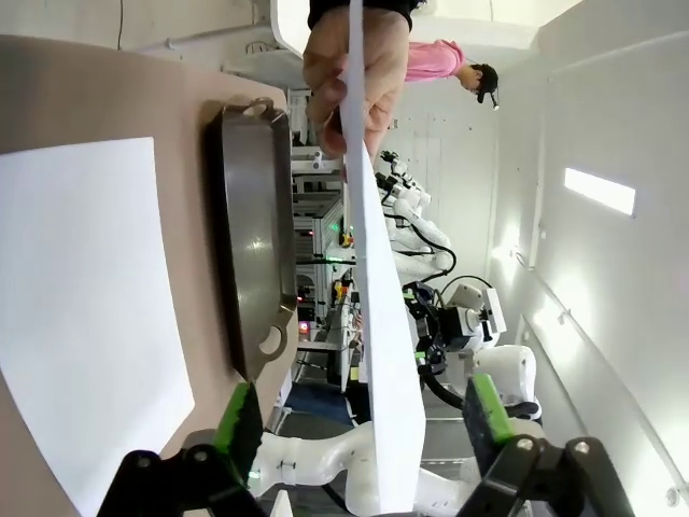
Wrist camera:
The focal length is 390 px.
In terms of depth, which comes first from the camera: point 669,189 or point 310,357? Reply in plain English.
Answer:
Of point 669,189 and point 310,357, nearest the camera position is point 669,189.
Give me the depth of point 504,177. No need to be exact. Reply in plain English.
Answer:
The distance from the camera to point 504,177 is 4.6 metres.
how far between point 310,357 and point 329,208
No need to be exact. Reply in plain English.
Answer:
The straight-line distance between point 310,357 and point 329,208 is 1.5 metres.
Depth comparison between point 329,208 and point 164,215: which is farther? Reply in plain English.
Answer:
Between point 329,208 and point 164,215, the object deeper in the scene is point 329,208.
